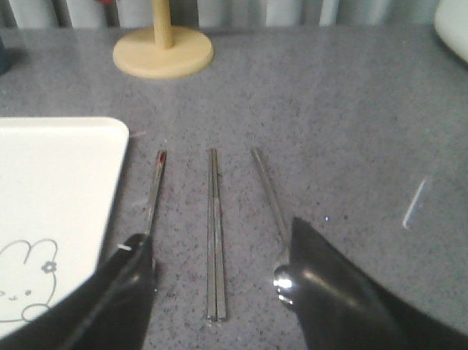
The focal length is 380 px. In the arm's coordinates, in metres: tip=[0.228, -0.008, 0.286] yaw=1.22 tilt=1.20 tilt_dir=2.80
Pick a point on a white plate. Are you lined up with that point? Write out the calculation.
White plate: pixel (43, 175)
Going straight down, the gripper lands: below the image
Gap right in the image ≈ -0.185 m
Gap up in the image ≈ 0.210 m
Image right, in the arm's axes = (cos(yaw), sin(yaw)) = (cos(1.22), sin(1.22)) = (0.344, 0.939)
Image up, in the arm's axes = (-sin(yaw), cos(yaw)) = (-0.939, 0.344)
Move = gap right × image right + gap up × image up = -0.185 × (0.344, 0.939) + 0.210 × (-0.939, 0.344) = (-0.261, -0.101) m
New position = tip + move = (0.228, -0.008) + (-0.261, -0.101) = (-0.033, -0.109) m
Length of the move = √((-0.261)² + (-0.101)²) = 0.280 m
Lined up (within 0.02 m)? 0.280 ≥ 0.02, so no
